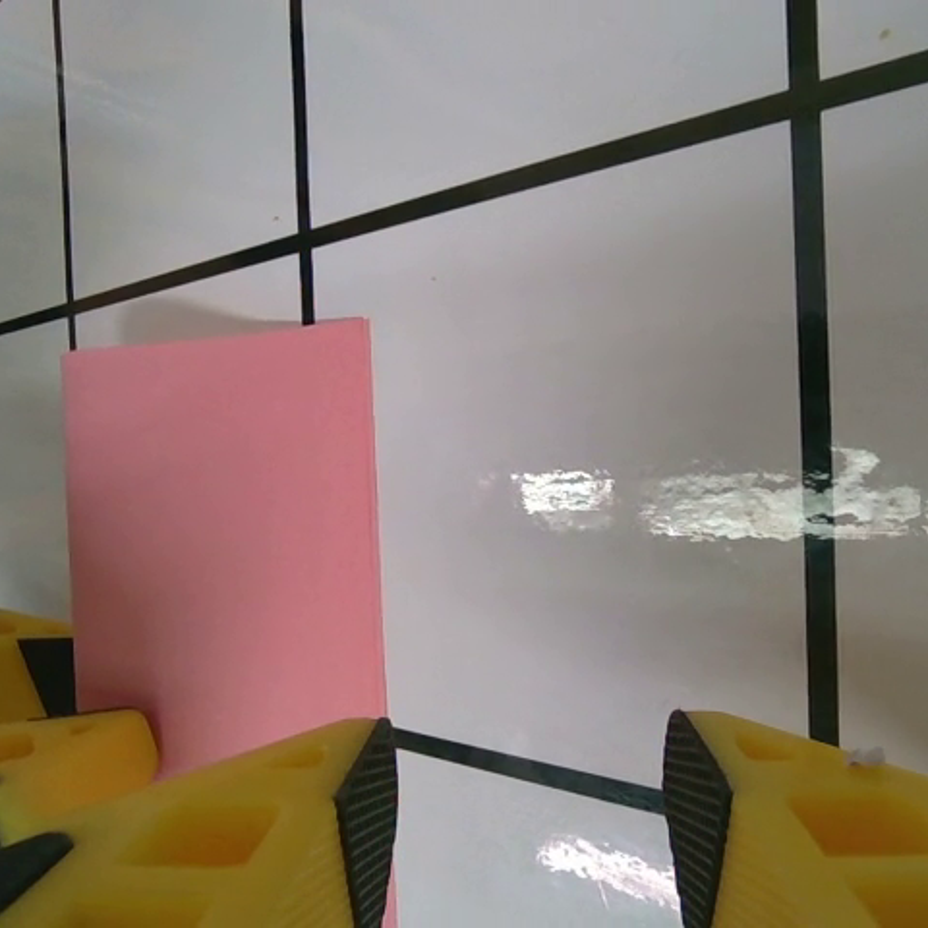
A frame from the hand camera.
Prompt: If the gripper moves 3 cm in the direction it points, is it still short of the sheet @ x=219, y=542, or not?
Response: yep

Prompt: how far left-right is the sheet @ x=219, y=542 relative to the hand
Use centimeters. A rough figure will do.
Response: 7 left

